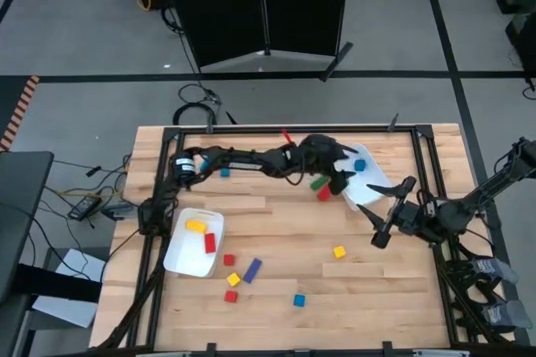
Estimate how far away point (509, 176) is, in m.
0.720
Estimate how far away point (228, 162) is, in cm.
76.1
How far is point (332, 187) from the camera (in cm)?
92.1
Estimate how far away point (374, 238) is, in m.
0.776
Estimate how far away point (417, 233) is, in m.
0.733
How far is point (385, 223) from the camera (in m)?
0.747
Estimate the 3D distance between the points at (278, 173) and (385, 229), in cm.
30.9
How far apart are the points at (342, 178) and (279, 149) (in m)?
0.196
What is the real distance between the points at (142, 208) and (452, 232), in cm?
81.7
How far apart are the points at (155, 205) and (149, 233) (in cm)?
14.0
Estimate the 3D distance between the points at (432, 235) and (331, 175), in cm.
32.7
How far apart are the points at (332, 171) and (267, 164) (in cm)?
21.6
